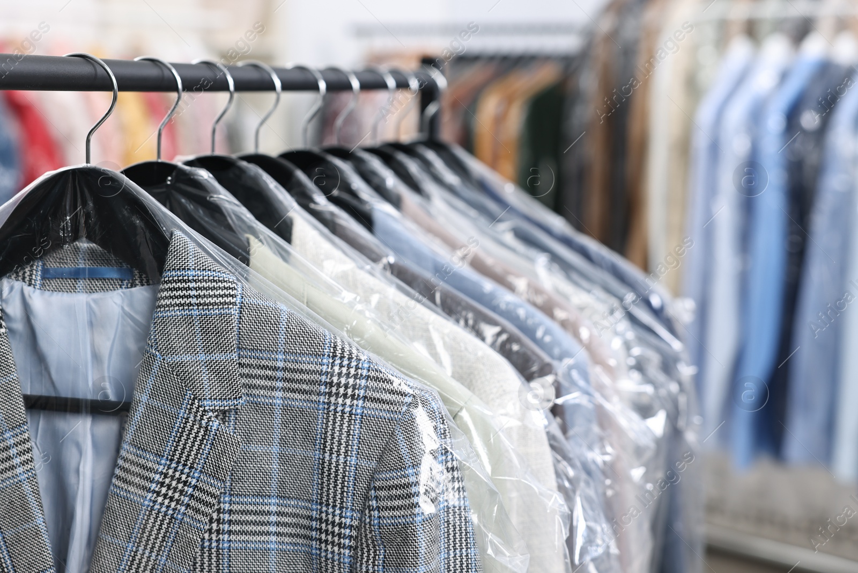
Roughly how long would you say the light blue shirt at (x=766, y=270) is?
The longest measurement of the light blue shirt at (x=766, y=270) is around 0.75 m.
